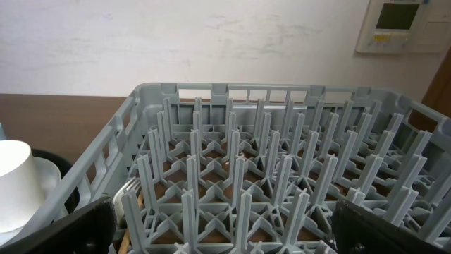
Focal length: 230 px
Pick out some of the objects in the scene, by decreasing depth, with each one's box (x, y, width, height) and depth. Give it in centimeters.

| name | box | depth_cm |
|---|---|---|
| white wall control panel | [356, 0, 95, 54] | 54.9 |
| gray plastic dish rack | [13, 83, 438, 170] | 35.3 |
| white saucer | [0, 157, 61, 89] | 32.7 |
| white cup | [0, 140, 45, 93] | 25.1 |

